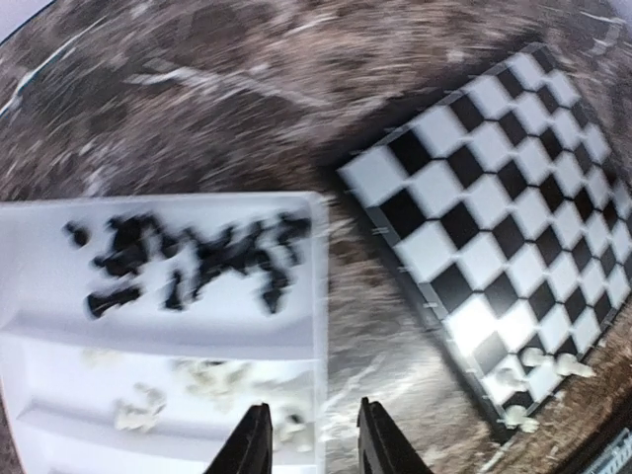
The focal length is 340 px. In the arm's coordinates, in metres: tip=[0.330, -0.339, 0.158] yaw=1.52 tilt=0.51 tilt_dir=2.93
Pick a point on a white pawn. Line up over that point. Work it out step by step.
White pawn: at (567, 365)
Spot straight below the gripper: (296, 332)
Offset right in the image ≈ 0.226 m
Offset up in the image ≈ -0.050 m
Image right, in the arm's axes = (cos(yaw), sin(yaw)) = (cos(1.52), sin(1.52)) = (0.051, 0.999)
Image up, in the arm's axes = (-sin(yaw), cos(yaw)) = (-0.999, 0.051)
Move = offset right * image right + offset up * image up = 0.226 * (0.051, 0.999) + (-0.050) * (-0.999, 0.051) = (0.061, 0.223) m
Target = tip + move = (0.330, -0.339) + (0.061, 0.223) = (0.391, -0.116) m
Distance to move = sqrt(0.061^2 + 0.223^2) = 0.231 m
Already lined up (within 0.02 m)? 0.231 >= 0.02, so no
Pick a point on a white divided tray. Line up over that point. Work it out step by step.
White divided tray: at (60, 395)
Spot straight below the gripper: (296, 332)
Offset right in the image ≈ -0.207 m
Offset up in the image ≈ -0.067 m
Image right, in the arm's axes = (cos(yaw), sin(yaw)) = (cos(1.52), sin(1.52)) = (0.051, 0.999)
Image up, in the arm's axes = (-sin(yaw), cos(yaw)) = (-0.999, 0.051)
Move = offset right * image right + offset up * image up = -0.207 * (0.051, 0.999) + (-0.067) * (-0.999, 0.051) = (0.056, -0.210) m
Target = tip + move = (0.330, -0.339) + (0.056, -0.210) = (0.386, -0.549) m
Distance to move = sqrt(0.056^2 + (-0.210)^2) = 0.217 m
Already lined up (within 0.02 m)? 0.217 >= 0.02, so no
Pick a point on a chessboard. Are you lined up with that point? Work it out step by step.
Chessboard: at (492, 199)
Spot straight below the gripper: (296, 332)
Offset right in the image ≈ 0.148 m
Offset up in the image ≈ 0.091 m
Image right, in the arm's axes = (cos(yaw), sin(yaw)) = (cos(1.52), sin(1.52)) = (0.051, 0.999)
Image up, in the arm's axes = (-sin(yaw), cos(yaw)) = (-0.999, 0.051)
Move = offset right * image right + offset up * image up = 0.148 * (0.051, 0.999) + 0.091 * (-0.999, 0.051) = (-0.083, 0.152) m
Target = tip + move = (0.330, -0.339) + (-0.083, 0.152) = (0.247, -0.187) m
Distance to move = sqrt((-0.083)^2 + 0.152^2) = 0.173 m
Lined up (within 0.02 m)? 0.173 >= 0.02, so no
